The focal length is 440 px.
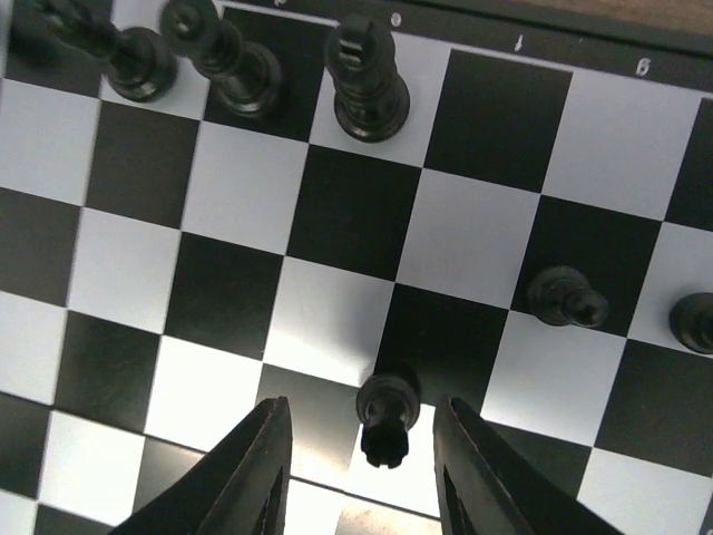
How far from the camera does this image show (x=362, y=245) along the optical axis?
0.392 feet

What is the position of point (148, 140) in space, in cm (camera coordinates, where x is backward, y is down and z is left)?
(-12.4, -3.6, 5.9)

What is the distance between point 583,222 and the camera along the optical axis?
113 millimetres

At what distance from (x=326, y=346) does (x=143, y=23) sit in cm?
10.4

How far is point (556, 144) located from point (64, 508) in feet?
0.602

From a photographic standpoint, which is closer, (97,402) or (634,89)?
(634,89)

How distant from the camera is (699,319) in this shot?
10.6 cm

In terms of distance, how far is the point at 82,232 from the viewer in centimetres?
12.9

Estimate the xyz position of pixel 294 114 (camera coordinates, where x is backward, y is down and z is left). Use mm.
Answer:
(-118, -42, 16)

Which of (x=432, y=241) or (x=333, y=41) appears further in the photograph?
(x=432, y=241)

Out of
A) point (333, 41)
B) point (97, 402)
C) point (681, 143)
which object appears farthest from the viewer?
point (97, 402)

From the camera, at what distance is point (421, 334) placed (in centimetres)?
12.0

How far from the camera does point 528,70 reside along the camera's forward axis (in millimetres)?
111

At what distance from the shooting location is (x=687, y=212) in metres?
0.110

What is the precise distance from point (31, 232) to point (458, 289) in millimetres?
128

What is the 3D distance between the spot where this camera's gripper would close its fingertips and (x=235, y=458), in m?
0.036

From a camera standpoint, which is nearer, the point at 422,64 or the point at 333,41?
the point at 333,41

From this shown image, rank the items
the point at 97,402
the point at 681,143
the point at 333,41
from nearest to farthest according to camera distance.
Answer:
1. the point at 333,41
2. the point at 681,143
3. the point at 97,402

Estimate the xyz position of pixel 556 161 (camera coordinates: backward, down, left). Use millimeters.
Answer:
(-112, -28, -52)

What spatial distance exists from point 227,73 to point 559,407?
119mm

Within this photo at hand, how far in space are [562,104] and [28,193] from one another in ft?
0.505

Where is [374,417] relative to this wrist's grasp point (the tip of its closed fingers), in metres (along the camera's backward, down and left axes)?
(-0.012, 0.003, -0.003)

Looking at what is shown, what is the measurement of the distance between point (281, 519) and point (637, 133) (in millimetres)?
123

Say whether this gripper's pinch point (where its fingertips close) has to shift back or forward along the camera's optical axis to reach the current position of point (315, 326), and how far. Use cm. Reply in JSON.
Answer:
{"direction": "forward", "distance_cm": 2.8}

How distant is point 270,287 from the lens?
12.4cm

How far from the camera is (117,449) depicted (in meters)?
0.134

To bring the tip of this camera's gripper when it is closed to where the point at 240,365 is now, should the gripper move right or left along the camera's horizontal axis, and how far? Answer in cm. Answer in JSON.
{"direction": "left", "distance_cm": 3.5}
